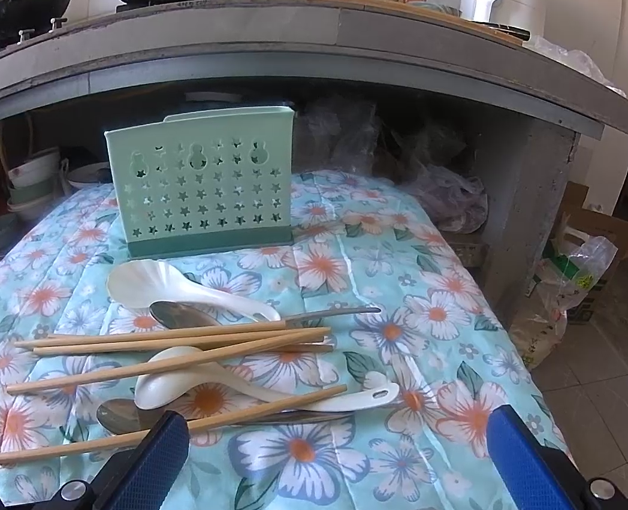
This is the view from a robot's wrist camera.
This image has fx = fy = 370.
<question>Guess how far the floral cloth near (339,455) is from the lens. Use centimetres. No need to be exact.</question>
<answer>About 19 cm</answer>
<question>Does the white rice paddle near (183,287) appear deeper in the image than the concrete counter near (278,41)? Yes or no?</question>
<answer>No</answer>
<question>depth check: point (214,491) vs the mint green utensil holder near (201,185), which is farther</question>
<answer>The mint green utensil holder near (201,185)</answer>
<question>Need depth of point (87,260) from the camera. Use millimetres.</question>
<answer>About 353 mm</answer>
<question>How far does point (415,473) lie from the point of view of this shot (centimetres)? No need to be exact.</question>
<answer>About 18 cm</answer>
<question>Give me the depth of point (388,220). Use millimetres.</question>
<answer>About 459 mm</answer>
